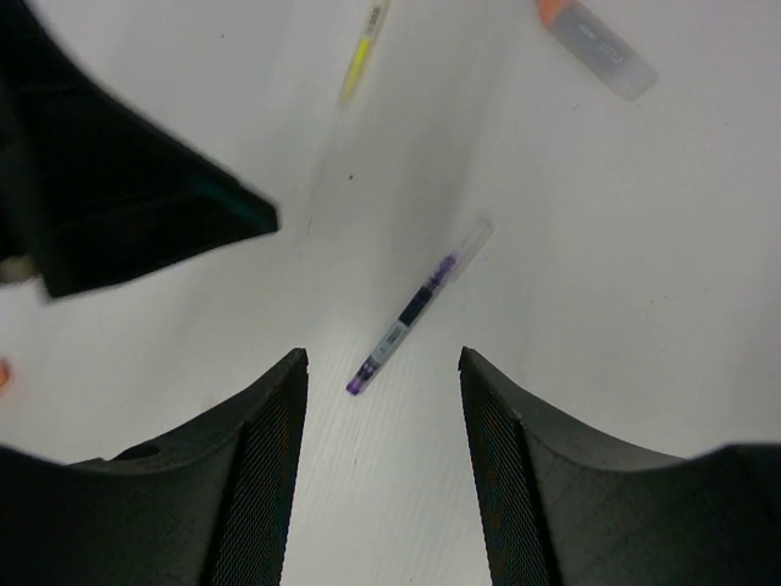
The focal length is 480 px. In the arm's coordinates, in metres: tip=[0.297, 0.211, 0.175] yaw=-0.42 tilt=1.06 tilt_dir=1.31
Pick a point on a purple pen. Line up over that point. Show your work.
Purple pen: pixel (454, 263)
Spot straight below the gripper: (452, 368)
Offset right in the image ≈ 0.003 m
Offset up in the image ≈ 0.068 m
Image right, in the arm's axes = (cos(yaw), sin(yaw)) = (cos(-0.42), sin(-0.42)) = (0.913, -0.408)
Image up, in the arm's axes = (-sin(yaw), cos(yaw)) = (0.408, 0.913)
Move = offset right * image right + offset up * image up = 0.003 * (0.913, -0.408) + 0.068 * (0.408, 0.913) = (0.030, 0.061) m
Goal = tip + move = (0.297, 0.211) + (0.030, 0.061) = (0.327, 0.272) m
Distance to move = sqrt(0.030^2 + 0.061^2) = 0.068 m
Lined up before the move (within 0.02 m)? 0.068 >= 0.02, so no
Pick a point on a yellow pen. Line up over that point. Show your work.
Yellow pen: pixel (364, 42)
Spot straight below the gripper: (452, 368)
Offset right in the image ≈ -0.057 m
Offset up in the image ≈ 0.238 m
Image right, in the arm's axes = (cos(yaw), sin(yaw)) = (cos(-0.42), sin(-0.42)) = (0.913, -0.408)
Image up, in the arm's axes = (-sin(yaw), cos(yaw)) = (0.408, 0.913)
Move = offset right * image right + offset up * image up = -0.057 * (0.913, -0.408) + 0.238 * (0.408, 0.913) = (0.045, 0.241) m
Goal = tip + move = (0.297, 0.211) + (0.045, 0.241) = (0.342, 0.452) m
Distance to move = sqrt(0.045^2 + 0.241^2) = 0.245 m
Lined up before the move (within 0.02 m)? 0.245 >= 0.02, so no
